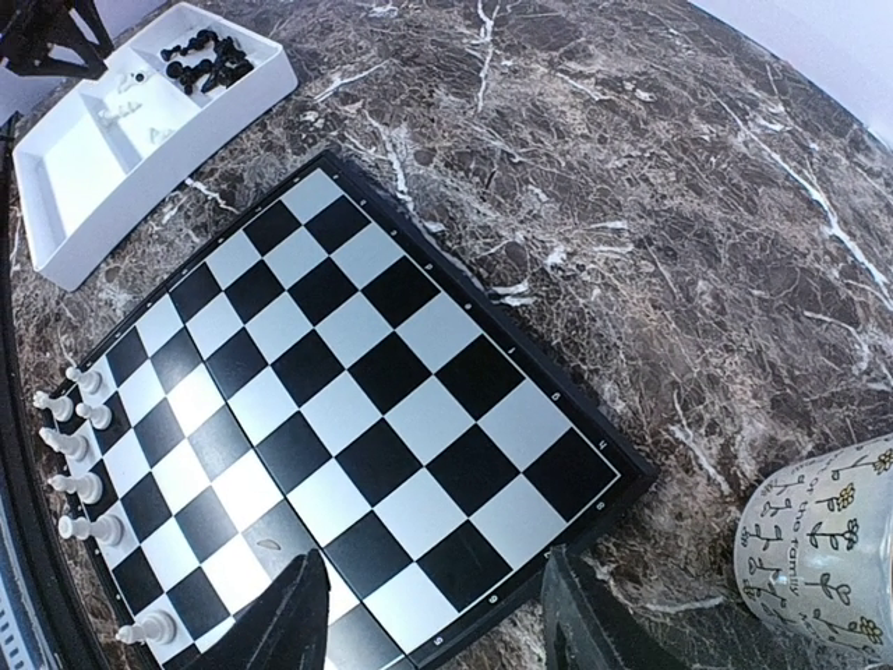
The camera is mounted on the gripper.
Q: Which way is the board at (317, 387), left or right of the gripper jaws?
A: left
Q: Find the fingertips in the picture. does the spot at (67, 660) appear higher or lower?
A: lower
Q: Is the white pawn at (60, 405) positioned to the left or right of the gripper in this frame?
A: left
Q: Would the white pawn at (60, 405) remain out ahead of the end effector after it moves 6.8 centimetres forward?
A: yes
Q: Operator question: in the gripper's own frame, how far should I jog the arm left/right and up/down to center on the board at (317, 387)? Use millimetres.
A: left 60 millimetres; down 39 millimetres
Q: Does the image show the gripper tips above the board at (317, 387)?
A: no
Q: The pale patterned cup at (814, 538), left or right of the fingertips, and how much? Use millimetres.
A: right 136 millimetres
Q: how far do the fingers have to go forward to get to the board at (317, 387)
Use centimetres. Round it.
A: about 14 centimetres
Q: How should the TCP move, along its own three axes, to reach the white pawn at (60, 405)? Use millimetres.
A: left 251 millimetres; down 63 millimetres; forward 144 millimetres
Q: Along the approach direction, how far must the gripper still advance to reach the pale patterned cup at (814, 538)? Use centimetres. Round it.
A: about 2 centimetres
